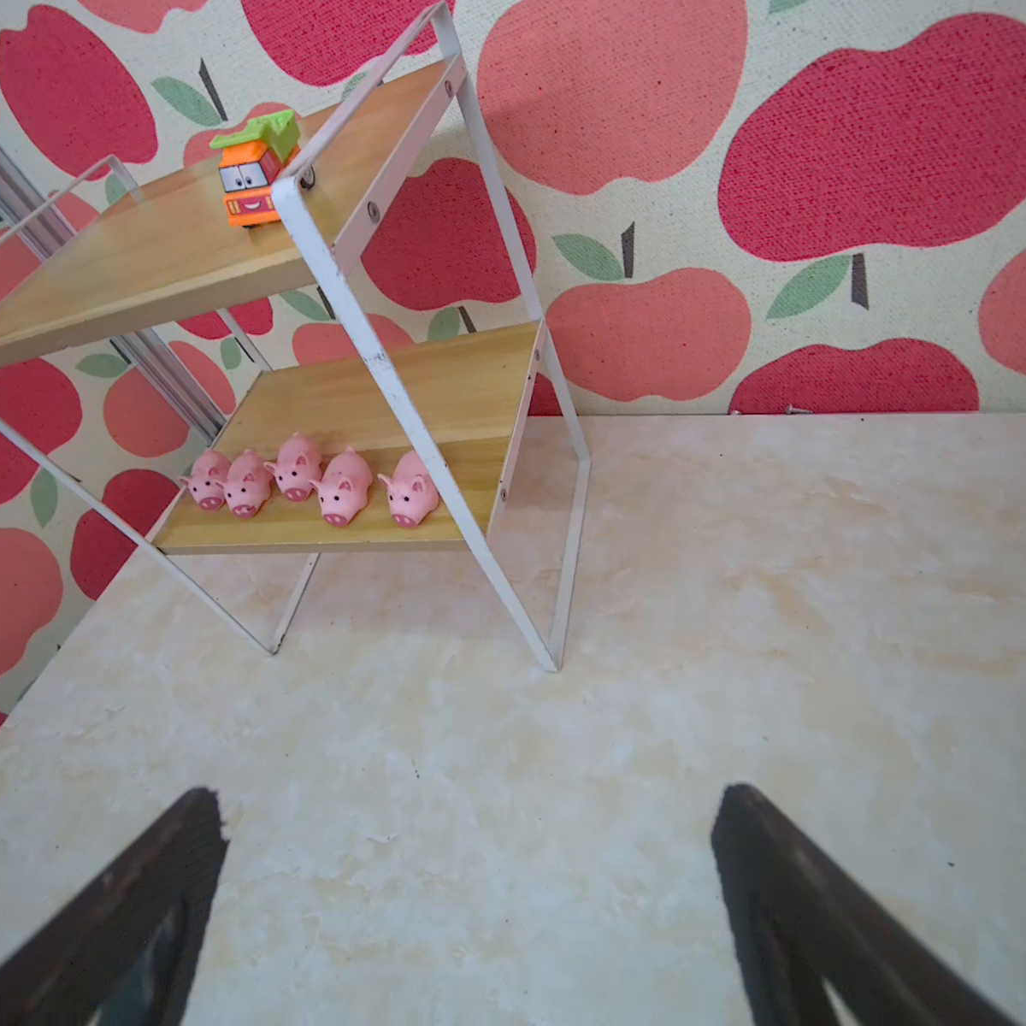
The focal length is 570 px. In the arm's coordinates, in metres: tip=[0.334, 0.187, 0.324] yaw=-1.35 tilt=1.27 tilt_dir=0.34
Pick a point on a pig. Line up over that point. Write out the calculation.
Pig: pixel (410, 486)
Going straight down, the gripper lands at: (676, 1008)
Offset right in the image: about -0.077 m
Offset up in the image: about 0.213 m
Image right, in the arm's axes = (cos(yaw), sin(yaw)) = (cos(-1.35), sin(-1.35)) = (0.219, -0.976)
Image up, in the arm's axes = (-sin(yaw), cos(yaw)) = (0.976, 0.219)
Move = offset right * image right + offset up * image up = -0.077 * (0.219, -0.976) + 0.213 * (0.976, 0.219) = (0.191, 0.122) m
Target = tip + move = (0.334, 0.187) + (0.191, 0.122) = (0.525, 0.309) m
Length of the move = sqrt(0.191^2 + 0.122^2) = 0.227 m
Already lined up (within 0.02 m)? 0.227 >= 0.02, so no
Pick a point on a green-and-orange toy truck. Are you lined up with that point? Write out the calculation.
Green-and-orange toy truck: pixel (256, 151)
Going straight down, the gripper lands at: (676, 1008)
Offset right in the image: about -0.069 m
Offset up in the image: about 0.234 m
Image right, in the arm's axes = (cos(yaw), sin(yaw)) = (cos(-1.35), sin(-1.35)) = (0.219, -0.976)
Image up, in the arm's axes = (-sin(yaw), cos(yaw)) = (0.976, 0.219)
Move = offset right * image right + offset up * image up = -0.069 * (0.219, -0.976) + 0.234 * (0.976, 0.219) = (0.213, 0.119) m
Target = tip + move = (0.334, 0.187) + (0.213, 0.119) = (0.547, 0.306) m
Length of the move = sqrt(0.213^2 + 0.119^2) = 0.244 m
Lined up (within 0.02 m)? 0.244 >= 0.02, so no
